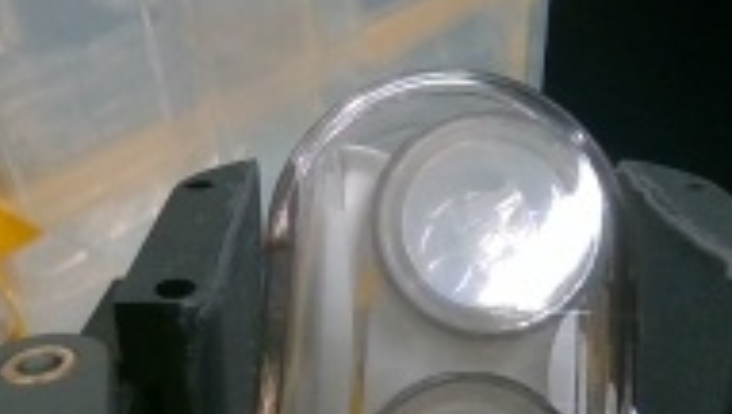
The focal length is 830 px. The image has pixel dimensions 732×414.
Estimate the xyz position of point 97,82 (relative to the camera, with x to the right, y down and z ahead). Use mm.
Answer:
(-68, -31, 217)

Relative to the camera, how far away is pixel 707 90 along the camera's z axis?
1.149 metres

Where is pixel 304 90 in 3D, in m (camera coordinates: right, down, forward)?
(-0.020, -0.037, 0.278)

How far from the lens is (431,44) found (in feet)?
1.072

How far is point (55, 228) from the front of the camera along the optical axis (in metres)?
0.217

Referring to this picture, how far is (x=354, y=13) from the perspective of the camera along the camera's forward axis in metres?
0.291

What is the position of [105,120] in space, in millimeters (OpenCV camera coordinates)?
(-68, -22, 222)

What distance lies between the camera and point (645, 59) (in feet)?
3.893

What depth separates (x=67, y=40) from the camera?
0.680ft

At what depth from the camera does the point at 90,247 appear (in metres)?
0.228

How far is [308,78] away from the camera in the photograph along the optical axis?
0.279m

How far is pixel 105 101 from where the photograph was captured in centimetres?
22.0
